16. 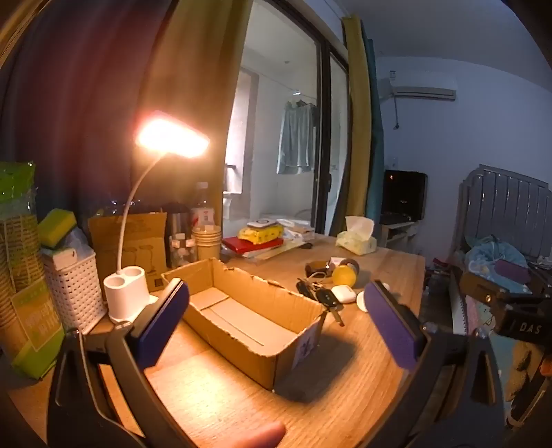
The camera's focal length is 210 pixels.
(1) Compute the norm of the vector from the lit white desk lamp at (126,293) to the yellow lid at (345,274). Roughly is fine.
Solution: 17 in
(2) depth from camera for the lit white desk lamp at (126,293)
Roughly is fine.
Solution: 10 in
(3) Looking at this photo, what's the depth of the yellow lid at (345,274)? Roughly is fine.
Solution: 18 in
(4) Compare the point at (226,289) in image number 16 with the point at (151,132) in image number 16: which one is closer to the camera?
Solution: the point at (151,132) in image number 16
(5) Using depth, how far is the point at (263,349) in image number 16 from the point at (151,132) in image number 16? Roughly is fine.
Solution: 13 in
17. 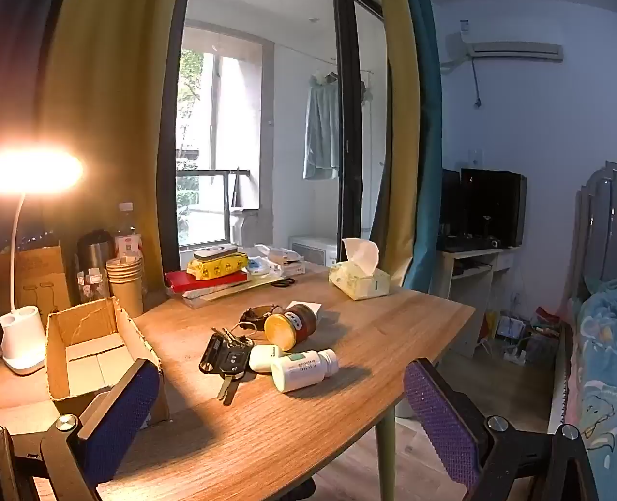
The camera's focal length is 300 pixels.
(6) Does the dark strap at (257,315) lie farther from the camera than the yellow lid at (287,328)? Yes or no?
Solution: yes
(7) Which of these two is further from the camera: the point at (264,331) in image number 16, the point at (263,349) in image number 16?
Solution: the point at (264,331) in image number 16
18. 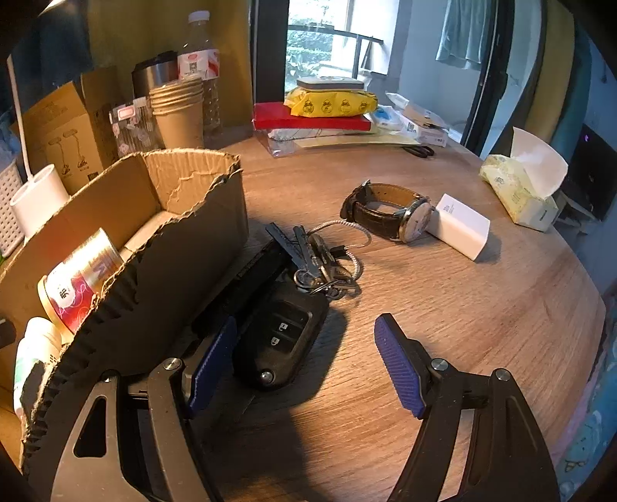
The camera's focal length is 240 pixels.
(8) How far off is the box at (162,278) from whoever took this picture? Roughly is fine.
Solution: 4 in
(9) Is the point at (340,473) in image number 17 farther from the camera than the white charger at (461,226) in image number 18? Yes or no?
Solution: yes
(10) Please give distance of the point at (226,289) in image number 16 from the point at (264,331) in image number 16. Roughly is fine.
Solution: 5 in
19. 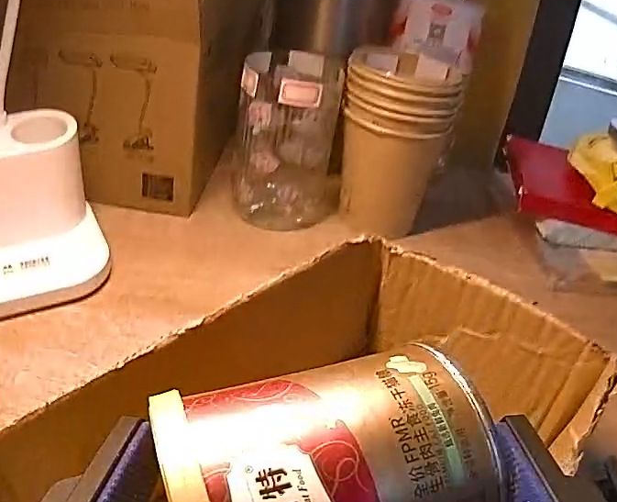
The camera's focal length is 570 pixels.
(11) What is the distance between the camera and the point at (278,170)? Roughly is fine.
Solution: 14 in
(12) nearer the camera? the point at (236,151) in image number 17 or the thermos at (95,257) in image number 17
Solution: the thermos at (95,257) in image number 17
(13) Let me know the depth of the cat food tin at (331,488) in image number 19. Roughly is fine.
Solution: 4 in
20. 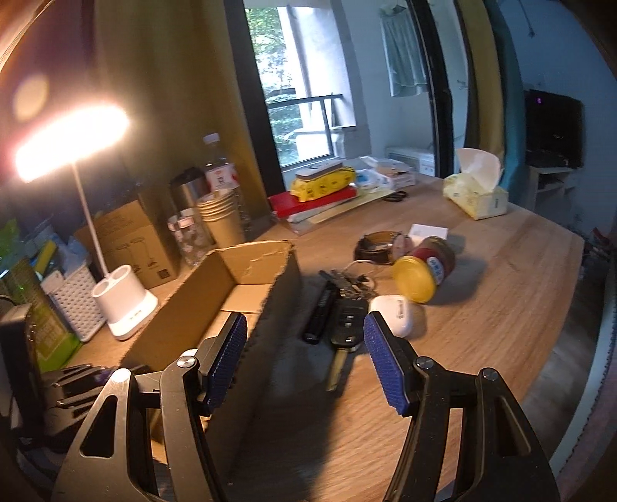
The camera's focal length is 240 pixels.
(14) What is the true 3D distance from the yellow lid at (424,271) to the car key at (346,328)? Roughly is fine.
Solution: 4 in
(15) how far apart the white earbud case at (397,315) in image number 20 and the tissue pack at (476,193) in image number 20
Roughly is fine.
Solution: 12 in
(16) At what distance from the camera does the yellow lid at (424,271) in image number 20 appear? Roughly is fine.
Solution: 9 in
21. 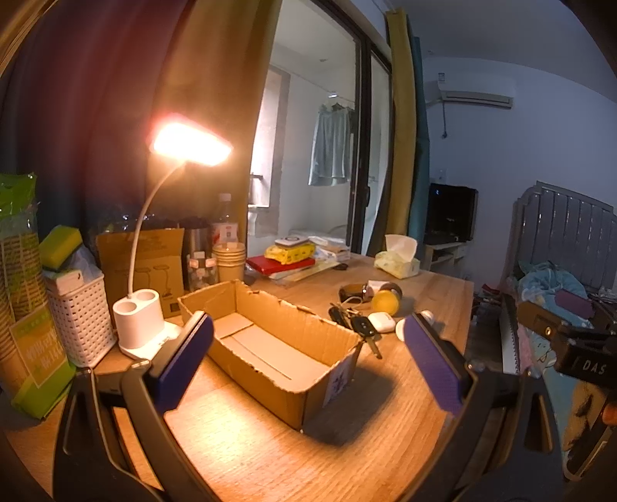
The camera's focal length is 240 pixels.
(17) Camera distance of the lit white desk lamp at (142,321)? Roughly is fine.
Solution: 11 in
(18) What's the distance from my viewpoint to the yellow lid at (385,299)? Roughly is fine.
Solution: 18 in
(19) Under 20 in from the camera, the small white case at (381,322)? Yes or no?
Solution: yes
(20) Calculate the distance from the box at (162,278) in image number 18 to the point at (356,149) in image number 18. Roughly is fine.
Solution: 12 in
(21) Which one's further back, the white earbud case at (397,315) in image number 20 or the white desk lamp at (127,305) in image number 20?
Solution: the white desk lamp
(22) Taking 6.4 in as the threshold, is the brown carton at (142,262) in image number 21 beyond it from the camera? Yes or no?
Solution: yes
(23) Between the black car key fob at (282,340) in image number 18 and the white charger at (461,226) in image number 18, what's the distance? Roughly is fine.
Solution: 7 in
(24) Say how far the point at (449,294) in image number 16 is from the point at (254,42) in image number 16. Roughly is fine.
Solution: 106 in
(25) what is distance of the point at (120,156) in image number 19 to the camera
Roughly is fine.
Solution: 14 in
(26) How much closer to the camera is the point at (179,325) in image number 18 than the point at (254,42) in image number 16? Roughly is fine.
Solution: 38 in
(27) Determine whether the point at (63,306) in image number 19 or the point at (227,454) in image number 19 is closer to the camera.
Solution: the point at (227,454) in image number 19
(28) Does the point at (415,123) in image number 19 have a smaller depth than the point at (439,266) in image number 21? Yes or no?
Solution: yes
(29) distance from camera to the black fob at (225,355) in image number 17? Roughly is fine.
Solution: 15 in
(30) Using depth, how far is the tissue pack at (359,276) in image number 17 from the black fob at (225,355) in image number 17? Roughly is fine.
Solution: 14 in
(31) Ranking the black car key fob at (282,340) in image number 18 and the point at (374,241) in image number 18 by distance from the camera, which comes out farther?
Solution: the point at (374,241) in image number 18
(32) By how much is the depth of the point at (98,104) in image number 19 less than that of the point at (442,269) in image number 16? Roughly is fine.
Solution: 53 in
